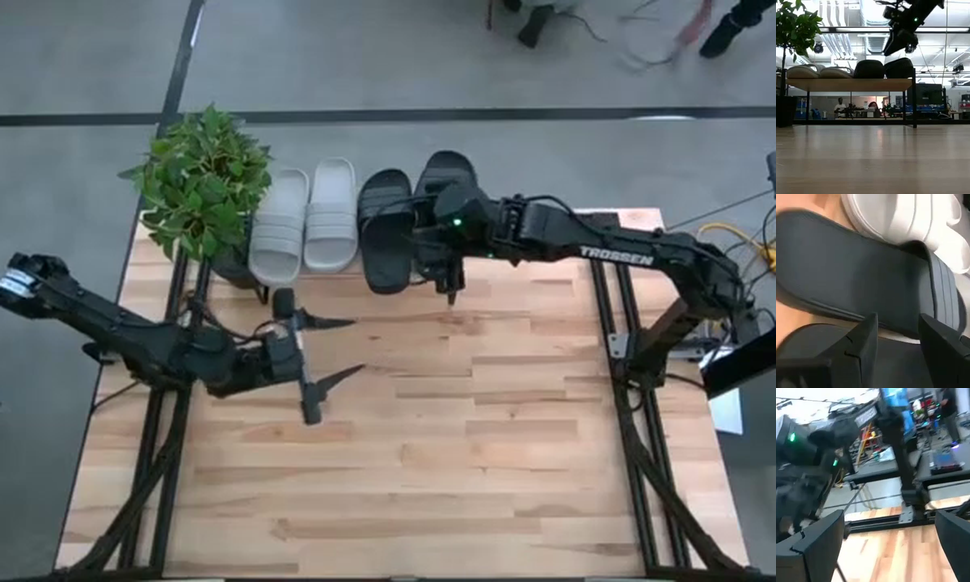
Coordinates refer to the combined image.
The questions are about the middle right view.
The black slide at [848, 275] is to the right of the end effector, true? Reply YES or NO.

NO

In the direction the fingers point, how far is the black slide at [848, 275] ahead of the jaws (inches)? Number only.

2.4

